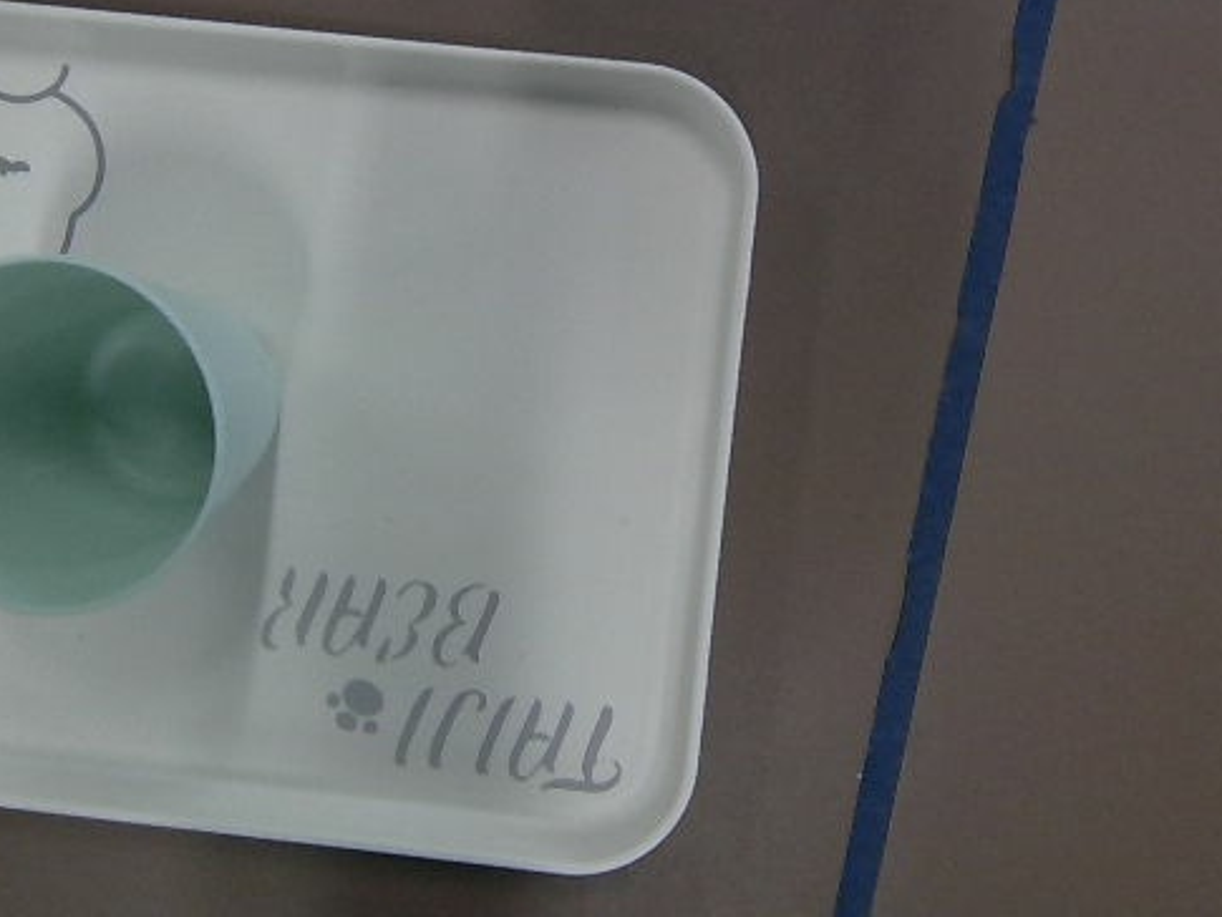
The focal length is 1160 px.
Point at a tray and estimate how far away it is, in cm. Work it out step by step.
Position in the image: (434, 641)
Edge pixels: (181, 825), (258, 28)
Apparent span = sqrt((258 - 181)**2 + (825 - 28)**2) = 801 px
Actual span ~ 22.1 cm
Depth = focal length * actual span / apparent span = 1160 * 22.1 / 801 = 32.0 cm
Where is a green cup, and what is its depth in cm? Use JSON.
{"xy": [76, 411], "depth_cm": 32.0}
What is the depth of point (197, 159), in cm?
32.6
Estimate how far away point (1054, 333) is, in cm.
32.2
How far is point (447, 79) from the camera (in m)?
0.322
